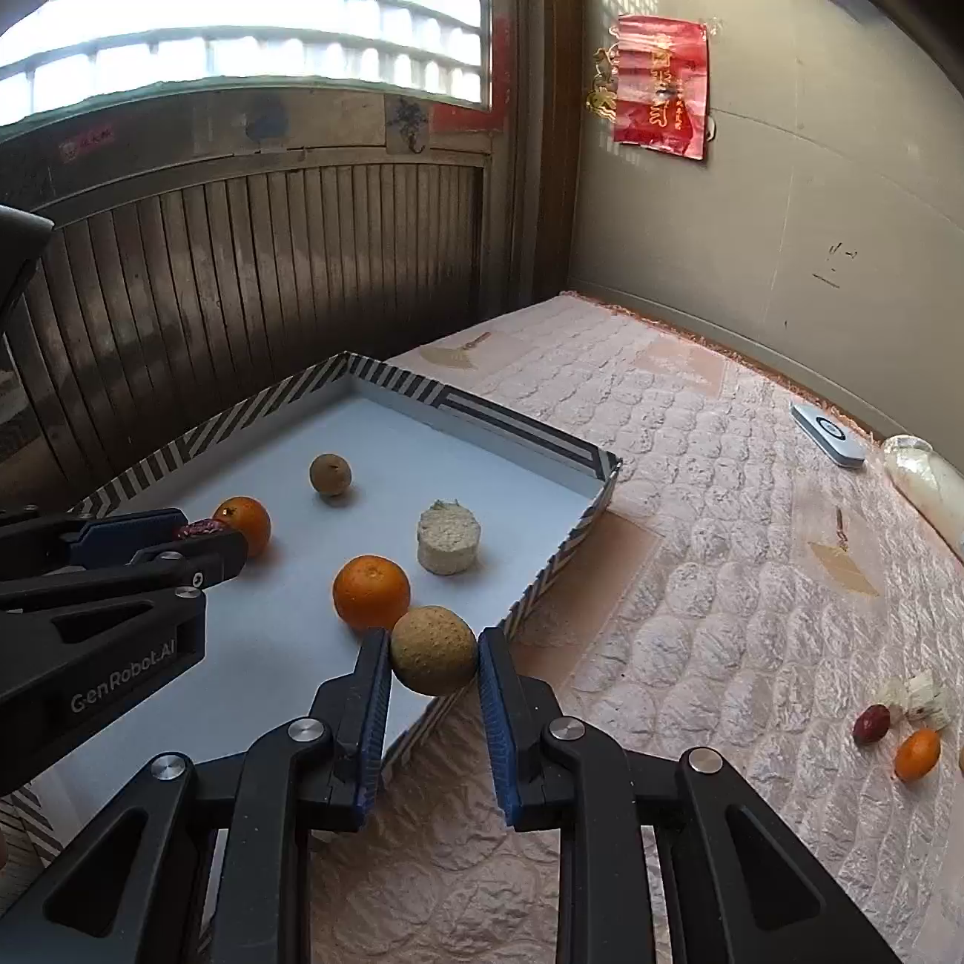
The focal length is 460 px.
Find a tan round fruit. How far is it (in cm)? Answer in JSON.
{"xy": [431, 650], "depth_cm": 11.0}
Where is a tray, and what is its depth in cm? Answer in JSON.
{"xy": [419, 440], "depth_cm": 30.8}
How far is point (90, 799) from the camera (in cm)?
13.4
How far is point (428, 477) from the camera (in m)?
0.282
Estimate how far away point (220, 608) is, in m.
0.211
